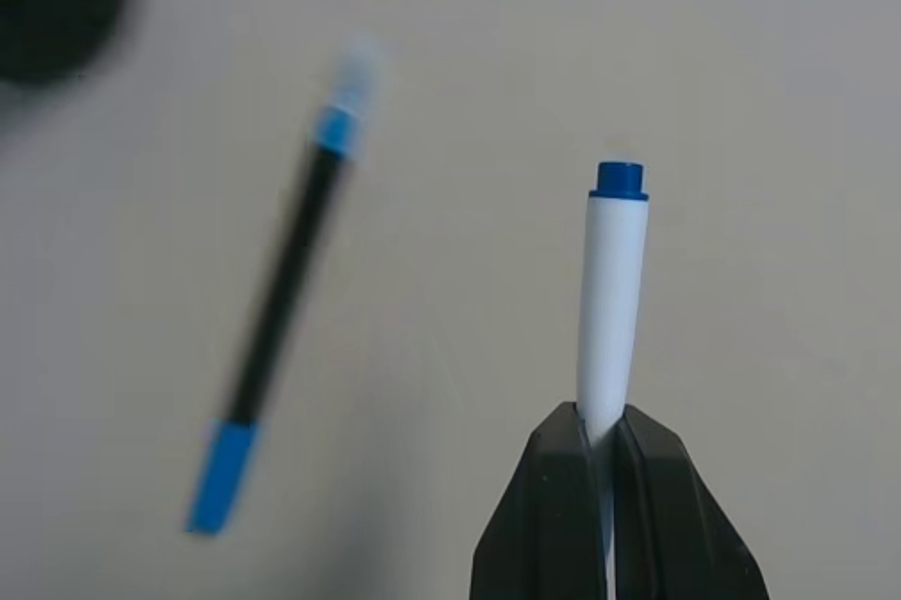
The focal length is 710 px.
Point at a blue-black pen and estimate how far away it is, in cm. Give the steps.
Pixel: (330, 158)
Endpoints: (206, 535), (365, 53)
Size in the image = sqrt((365 - 206)**2 + (535 - 53)**2) = 508 px
Real size ~ 16.1 cm
Distance from the camera = focal length * real size / size in the image = 710 * 16.1 / 508 = 22.5 cm
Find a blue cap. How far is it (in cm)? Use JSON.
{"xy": [619, 179], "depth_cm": 11.0}
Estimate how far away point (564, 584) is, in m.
0.08
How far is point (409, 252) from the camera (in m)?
0.22
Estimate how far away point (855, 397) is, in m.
0.23
